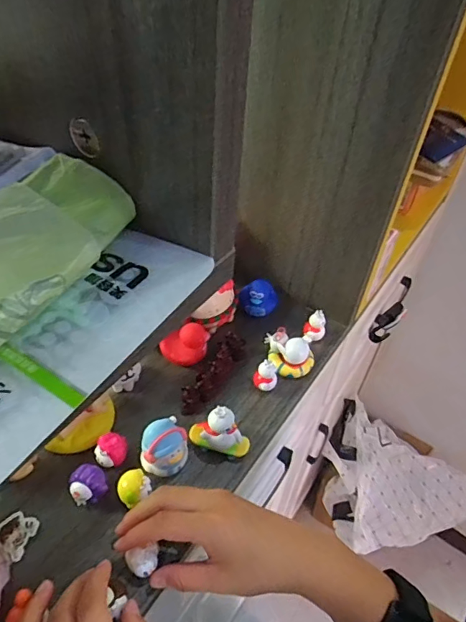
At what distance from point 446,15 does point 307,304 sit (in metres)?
0.310

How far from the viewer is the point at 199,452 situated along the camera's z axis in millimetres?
434

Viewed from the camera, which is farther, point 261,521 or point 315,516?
point 315,516

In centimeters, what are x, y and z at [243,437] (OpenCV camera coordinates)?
(1.0, 11.6, 42.5)

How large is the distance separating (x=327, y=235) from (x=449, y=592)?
130.1 centimetres

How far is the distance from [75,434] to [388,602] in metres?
0.288

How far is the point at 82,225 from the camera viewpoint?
16.7 cm

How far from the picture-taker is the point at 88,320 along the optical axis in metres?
0.154

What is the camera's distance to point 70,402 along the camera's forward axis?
133mm

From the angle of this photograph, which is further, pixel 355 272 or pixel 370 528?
pixel 370 528

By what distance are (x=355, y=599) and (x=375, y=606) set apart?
0.046ft

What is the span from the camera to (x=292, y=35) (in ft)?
1.346

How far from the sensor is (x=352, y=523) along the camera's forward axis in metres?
1.037

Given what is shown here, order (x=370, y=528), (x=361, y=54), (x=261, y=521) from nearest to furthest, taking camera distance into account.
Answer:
(x=261, y=521) → (x=361, y=54) → (x=370, y=528)

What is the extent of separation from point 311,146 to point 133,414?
0.313m

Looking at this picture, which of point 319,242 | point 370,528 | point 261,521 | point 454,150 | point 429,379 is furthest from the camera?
point 429,379

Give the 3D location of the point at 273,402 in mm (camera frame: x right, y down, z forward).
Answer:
(42, 95, 482)

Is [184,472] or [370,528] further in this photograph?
[370,528]

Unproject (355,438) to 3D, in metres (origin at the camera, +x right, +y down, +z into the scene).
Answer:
(0.249, 0.261, 0.952)

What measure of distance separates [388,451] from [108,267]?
39.72 inches

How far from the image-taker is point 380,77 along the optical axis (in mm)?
387

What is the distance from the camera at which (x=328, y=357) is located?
1.806 ft

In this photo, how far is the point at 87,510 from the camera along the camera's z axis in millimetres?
391
